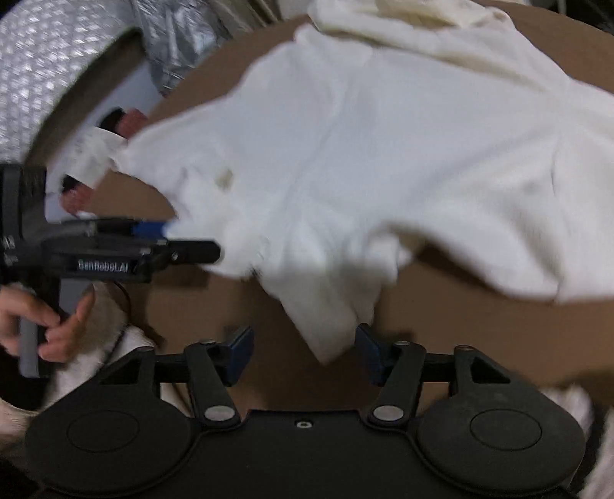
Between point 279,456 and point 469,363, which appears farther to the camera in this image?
point 469,363

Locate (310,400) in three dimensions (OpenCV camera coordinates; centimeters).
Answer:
(0.6, 9.2, 17.6)

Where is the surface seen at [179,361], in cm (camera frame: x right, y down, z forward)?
(-4.0, 3.1, 8.3)

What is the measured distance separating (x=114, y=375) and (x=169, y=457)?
44 mm

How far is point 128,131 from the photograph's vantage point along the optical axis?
2.439 ft

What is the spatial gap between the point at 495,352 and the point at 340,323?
103mm

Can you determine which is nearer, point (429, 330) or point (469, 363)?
point (469, 363)

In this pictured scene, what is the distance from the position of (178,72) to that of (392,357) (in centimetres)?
127.2

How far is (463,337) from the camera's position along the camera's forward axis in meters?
0.152

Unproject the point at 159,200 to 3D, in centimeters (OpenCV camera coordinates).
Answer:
(-21.0, -9.6, 37.7)

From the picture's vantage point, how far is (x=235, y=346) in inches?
4.06

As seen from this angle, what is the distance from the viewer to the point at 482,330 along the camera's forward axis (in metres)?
0.148

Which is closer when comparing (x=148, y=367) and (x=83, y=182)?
(x=148, y=367)

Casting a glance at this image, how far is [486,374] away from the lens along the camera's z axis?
0.071 metres

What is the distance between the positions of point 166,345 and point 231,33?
4.328 feet

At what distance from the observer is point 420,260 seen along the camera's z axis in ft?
0.611

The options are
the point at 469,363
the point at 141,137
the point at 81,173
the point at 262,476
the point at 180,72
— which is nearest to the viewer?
the point at 262,476

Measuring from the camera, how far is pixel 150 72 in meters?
0.870

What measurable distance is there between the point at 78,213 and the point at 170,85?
62.8 cm

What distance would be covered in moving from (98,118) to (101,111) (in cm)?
3.0

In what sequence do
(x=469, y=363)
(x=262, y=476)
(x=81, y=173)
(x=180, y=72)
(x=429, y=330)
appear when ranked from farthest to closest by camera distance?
(x=180, y=72) > (x=81, y=173) > (x=429, y=330) > (x=469, y=363) > (x=262, y=476)

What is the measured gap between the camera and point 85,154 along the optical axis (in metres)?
0.650

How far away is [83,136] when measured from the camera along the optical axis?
0.660 m
